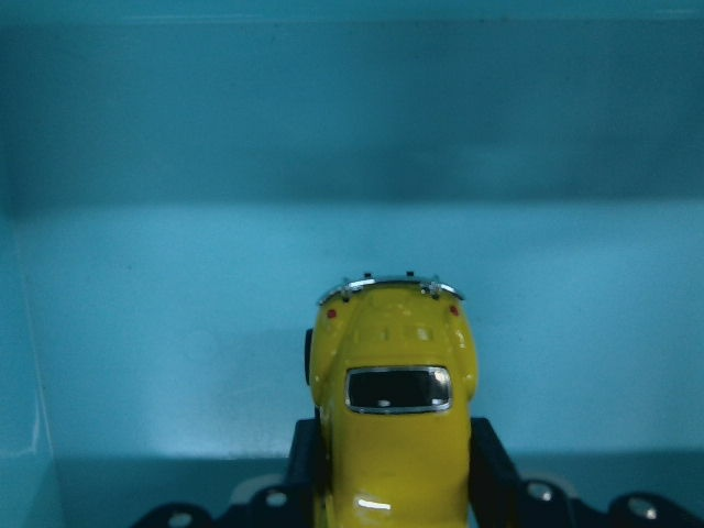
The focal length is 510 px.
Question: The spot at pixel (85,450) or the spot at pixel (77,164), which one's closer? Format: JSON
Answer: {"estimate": "spot at pixel (77,164)"}

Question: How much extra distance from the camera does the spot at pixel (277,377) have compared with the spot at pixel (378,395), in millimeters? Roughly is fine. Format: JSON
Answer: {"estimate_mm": 67}

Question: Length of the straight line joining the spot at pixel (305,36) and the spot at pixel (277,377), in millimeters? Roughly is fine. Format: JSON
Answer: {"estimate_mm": 119}

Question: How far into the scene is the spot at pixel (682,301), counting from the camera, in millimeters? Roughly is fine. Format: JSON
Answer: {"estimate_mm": 185}

